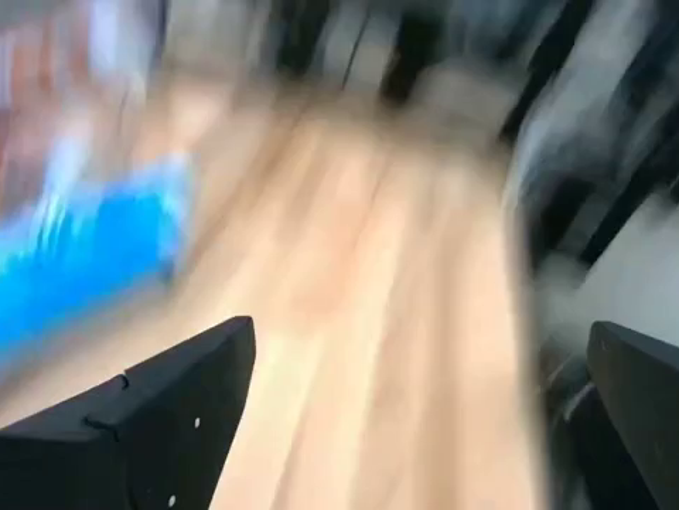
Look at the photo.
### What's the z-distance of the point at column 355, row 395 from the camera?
about 38.2 cm

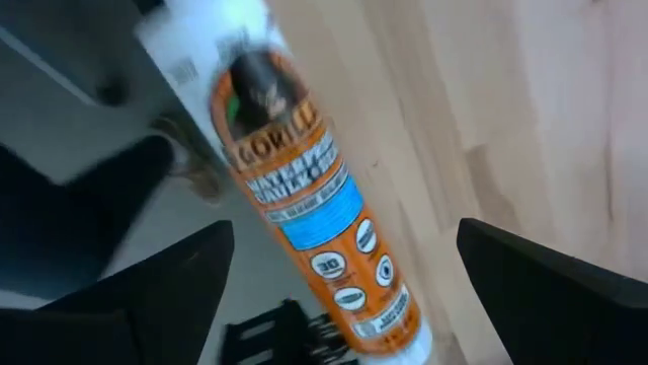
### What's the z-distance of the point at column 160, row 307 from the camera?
about 6.6 cm

